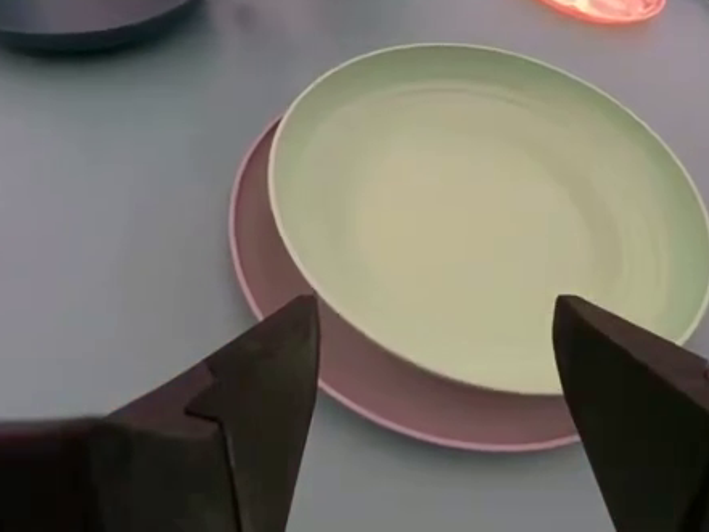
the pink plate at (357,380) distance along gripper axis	106 mm
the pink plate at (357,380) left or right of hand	left
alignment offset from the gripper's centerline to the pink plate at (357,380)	left 27 mm / down 86 mm
